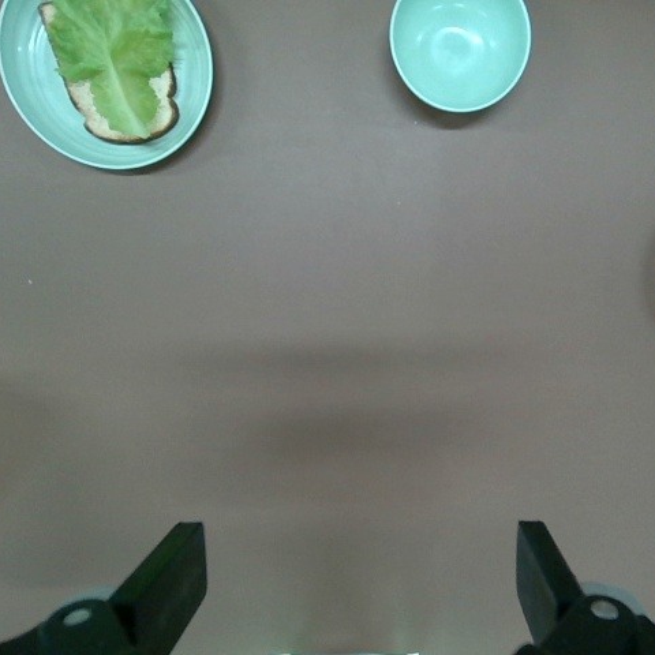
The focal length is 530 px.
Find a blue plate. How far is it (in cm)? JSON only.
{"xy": [460, 51], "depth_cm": 53.8}
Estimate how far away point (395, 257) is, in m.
0.584
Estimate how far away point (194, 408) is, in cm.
60.3
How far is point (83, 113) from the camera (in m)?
0.520
